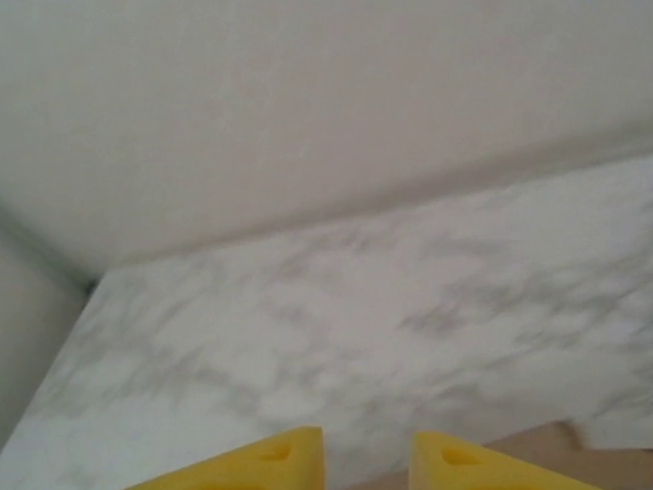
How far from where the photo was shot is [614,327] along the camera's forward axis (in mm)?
410

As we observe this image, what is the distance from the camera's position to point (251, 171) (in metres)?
0.661

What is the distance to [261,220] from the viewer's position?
732mm

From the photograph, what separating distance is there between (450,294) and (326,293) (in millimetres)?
151

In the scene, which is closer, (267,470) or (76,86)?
(267,470)

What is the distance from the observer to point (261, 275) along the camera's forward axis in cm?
68.1

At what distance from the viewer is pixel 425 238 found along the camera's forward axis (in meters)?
0.581

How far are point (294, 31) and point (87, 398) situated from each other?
0.522 metres

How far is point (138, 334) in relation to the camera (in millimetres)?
729

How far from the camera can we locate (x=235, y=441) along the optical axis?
0.527 metres

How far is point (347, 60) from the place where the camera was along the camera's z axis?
20.36 inches

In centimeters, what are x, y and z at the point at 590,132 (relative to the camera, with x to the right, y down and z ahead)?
(27.6, -11.7, 53.0)

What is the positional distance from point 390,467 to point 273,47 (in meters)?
0.403

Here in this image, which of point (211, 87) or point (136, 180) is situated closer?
point (211, 87)

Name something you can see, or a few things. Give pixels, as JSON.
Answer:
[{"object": "paper box", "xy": [570, 458]}]

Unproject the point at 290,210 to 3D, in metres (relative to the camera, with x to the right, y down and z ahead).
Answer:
(-0.047, -0.046, 0.704)

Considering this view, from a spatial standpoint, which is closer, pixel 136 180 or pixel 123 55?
pixel 123 55

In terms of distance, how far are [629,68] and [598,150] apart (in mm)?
92
